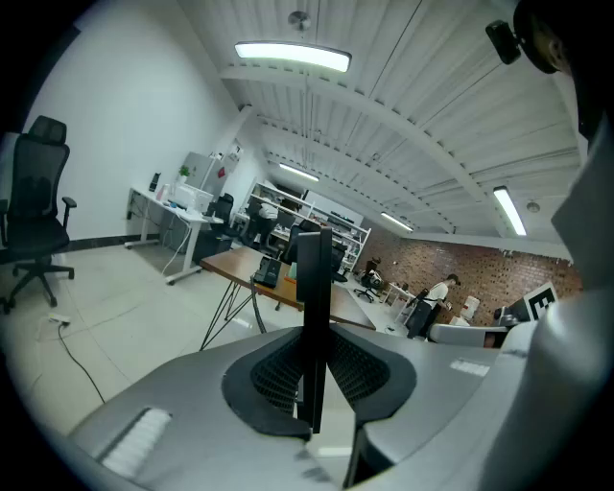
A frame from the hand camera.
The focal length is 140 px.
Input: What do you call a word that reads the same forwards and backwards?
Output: A palindrome
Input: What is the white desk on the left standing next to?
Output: A white wall
Input: How far does the point at (267,272) sit from the spot at (440,220)?
Output: approx. 391 centimeters
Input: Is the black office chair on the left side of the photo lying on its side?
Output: No, it is standing upright on its base.
Input: What's nearer the camera in this picture, the point at (267,272) or the spot at (397,155)?
Output: the point at (267,272)
Input: depth from camera for the spot at (295,277)
Output: approx. 83 centimeters
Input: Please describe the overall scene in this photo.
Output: This is a wide fisheye view of a bright indoor workspace with a white ribbed ceiling, long ceiling lights and a brick wall on the right. There are desks, office chairs, shelves and a few people in the room. Dark gripper jaws fill the lower middle of the view.
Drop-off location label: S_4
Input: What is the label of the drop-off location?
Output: S_4
